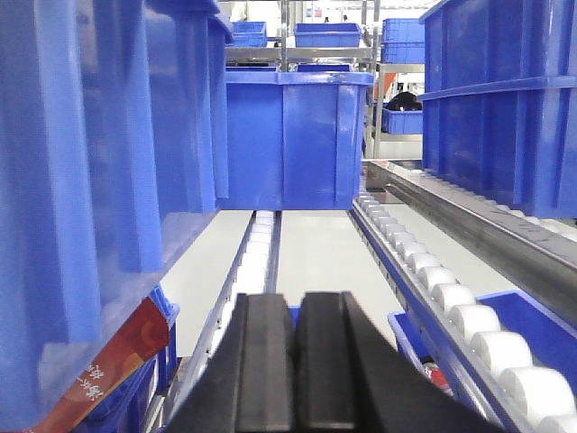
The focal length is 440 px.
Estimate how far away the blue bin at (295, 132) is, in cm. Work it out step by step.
Actual size ~ 17.5 cm
Endpoints: (293, 208), (297, 72)
Apparent size = sqrt((297 - 293)**2 + (208 - 72)**2) = 136 px
Depth = focal length * actual size / apparent size = 440 * 17.5 / 136 = 56.6 cm
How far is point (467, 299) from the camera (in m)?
0.347
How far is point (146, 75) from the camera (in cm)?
22.1
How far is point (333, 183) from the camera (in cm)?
58.8
